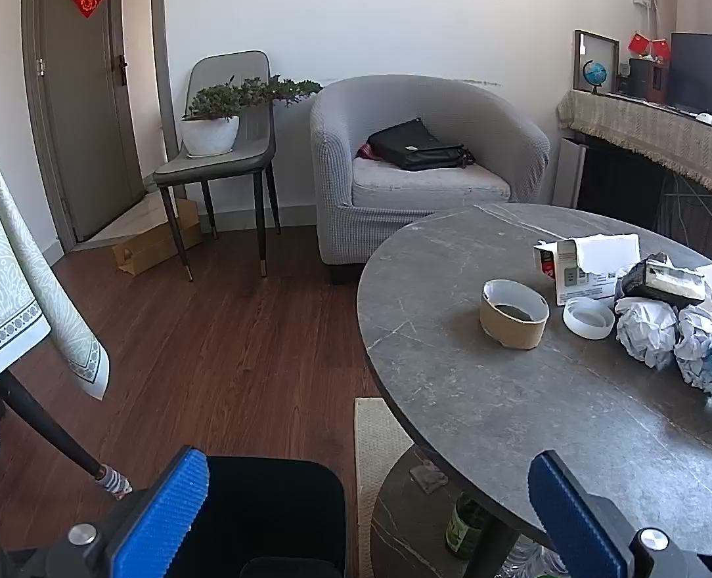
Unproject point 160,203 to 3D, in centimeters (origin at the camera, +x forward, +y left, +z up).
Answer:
(243.1, 129.2, 60.2)

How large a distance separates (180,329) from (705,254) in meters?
1.989

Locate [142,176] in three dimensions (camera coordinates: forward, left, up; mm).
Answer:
(2563, 1539, 858)

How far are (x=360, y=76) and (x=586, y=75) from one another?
3.257 feet

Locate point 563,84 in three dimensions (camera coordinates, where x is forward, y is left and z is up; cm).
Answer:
(148.2, -91.7, 95.4)

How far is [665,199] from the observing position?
4.636 feet

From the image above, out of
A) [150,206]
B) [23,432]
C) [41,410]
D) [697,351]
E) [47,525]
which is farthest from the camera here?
[150,206]

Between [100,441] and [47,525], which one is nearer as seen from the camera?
[47,525]

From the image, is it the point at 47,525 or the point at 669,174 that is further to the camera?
the point at 669,174

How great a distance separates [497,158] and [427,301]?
109.5 cm

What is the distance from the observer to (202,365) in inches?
40.32

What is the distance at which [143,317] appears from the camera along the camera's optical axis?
1251mm

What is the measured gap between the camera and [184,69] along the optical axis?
4.792 feet

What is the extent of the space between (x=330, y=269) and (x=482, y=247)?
3.364 feet

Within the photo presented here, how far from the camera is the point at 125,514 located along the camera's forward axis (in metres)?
0.070

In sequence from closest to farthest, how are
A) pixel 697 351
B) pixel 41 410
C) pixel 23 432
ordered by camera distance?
pixel 697 351
pixel 41 410
pixel 23 432

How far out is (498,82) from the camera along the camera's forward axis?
1.511 meters

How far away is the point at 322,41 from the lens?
143.6 centimetres

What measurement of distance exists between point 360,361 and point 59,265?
71.53 inches

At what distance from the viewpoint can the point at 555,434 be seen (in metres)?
0.182

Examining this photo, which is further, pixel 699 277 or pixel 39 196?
pixel 39 196

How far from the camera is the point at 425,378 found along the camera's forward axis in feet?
0.736

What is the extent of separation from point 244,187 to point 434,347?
168.3 centimetres
